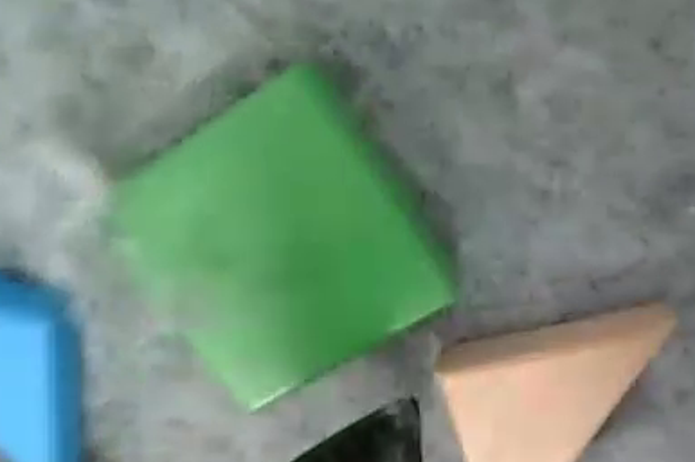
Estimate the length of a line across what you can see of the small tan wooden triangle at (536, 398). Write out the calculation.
Physical size ≈ 2.3 cm
Edge pixels: (463, 343), (590, 440)
Size in pixels = √((590 − 463)² + (440 − 343)²) = 160 px
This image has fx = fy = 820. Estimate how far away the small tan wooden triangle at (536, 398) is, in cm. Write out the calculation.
Depth = focal length × physical size / size in pixels = 820 × 2.3 / 160 = 11.8 cm
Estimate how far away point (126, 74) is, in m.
0.106
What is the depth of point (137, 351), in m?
0.123
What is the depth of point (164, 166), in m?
0.102
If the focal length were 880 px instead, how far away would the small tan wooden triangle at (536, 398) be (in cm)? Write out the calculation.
Depth = focal length × physical size / size in pixels = 880 × 2.3 / 160 = 12.6 cm
